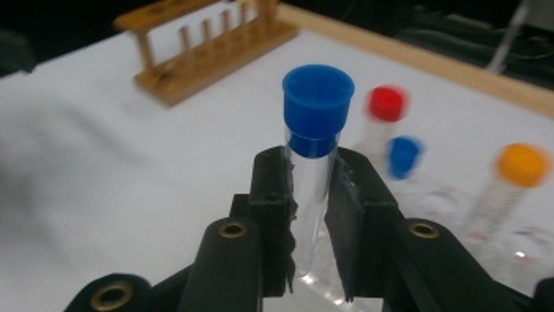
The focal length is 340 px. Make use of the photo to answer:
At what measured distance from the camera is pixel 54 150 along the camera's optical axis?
33.6 centimetres

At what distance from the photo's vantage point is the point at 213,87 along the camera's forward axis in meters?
0.416

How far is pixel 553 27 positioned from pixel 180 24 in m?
1.555

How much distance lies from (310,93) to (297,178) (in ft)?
0.079

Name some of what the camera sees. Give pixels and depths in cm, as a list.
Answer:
- blue cap (318, 118): 6.7 cm
- wooden rack (209, 33): 38.8 cm

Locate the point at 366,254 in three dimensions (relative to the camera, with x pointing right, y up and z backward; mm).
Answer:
(20, -22, -77)

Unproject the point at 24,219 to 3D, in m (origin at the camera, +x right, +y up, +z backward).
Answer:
(-0.207, -0.053, -0.277)

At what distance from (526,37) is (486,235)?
209.3 centimetres

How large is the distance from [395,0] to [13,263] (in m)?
1.695

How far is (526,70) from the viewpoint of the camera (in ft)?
5.260

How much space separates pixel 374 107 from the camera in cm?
18.5

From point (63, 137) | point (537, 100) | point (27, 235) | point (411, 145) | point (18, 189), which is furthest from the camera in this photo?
point (537, 100)

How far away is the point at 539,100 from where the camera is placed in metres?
0.434

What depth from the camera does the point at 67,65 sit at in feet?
1.488

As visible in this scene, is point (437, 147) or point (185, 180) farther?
point (437, 147)

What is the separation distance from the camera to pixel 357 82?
0.425 meters

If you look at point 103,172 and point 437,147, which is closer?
point 103,172

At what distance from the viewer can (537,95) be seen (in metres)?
0.442
